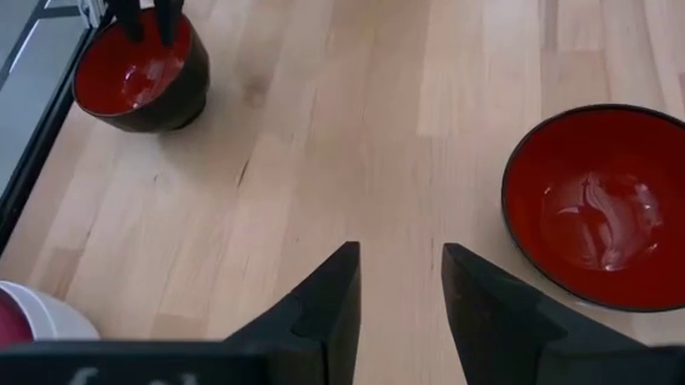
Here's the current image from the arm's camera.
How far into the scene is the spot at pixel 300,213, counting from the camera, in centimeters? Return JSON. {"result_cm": 31.4}
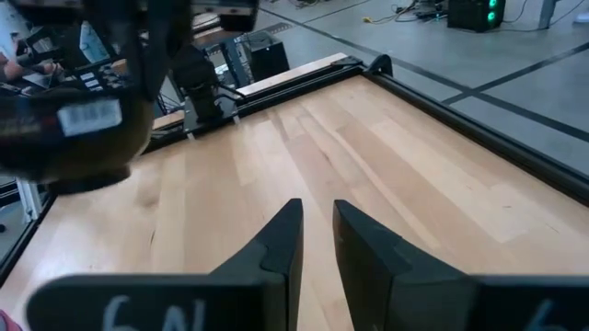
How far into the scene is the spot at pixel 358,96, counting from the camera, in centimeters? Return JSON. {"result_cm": 63.2}
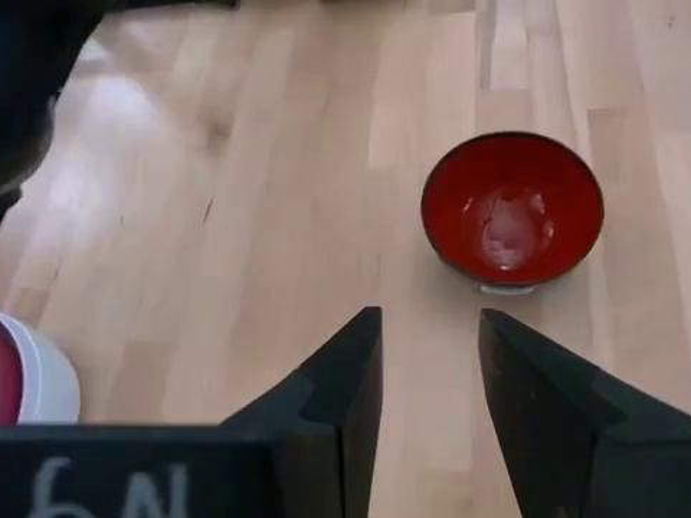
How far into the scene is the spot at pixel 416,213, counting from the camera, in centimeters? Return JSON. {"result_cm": 38.6}
